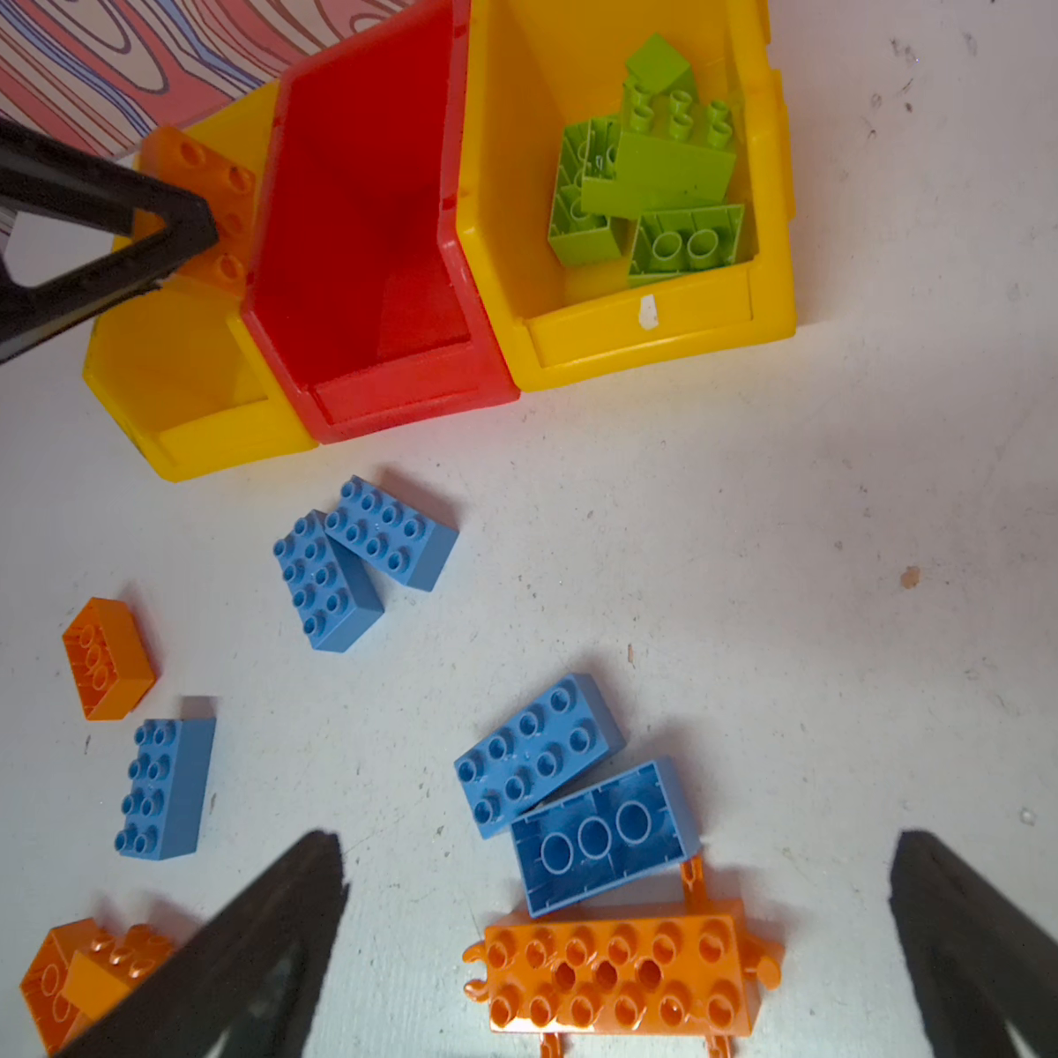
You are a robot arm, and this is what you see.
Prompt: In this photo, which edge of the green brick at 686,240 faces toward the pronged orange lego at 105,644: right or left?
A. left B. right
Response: A

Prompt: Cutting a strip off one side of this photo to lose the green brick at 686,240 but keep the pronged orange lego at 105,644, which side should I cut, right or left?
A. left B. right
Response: B

